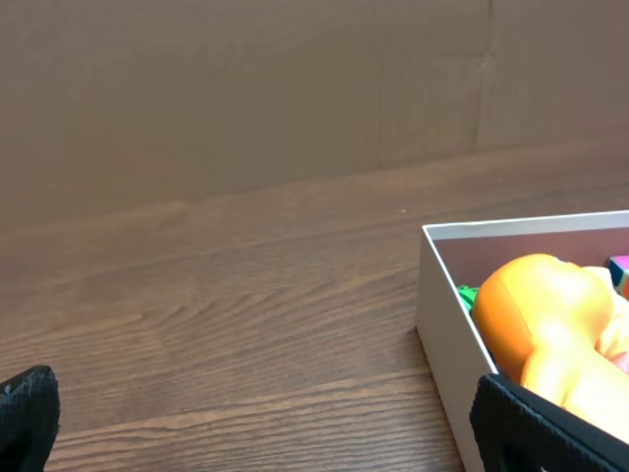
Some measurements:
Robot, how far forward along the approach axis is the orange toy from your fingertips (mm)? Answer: Approx. 114 mm.
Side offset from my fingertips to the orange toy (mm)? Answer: Looks like 147 mm right.
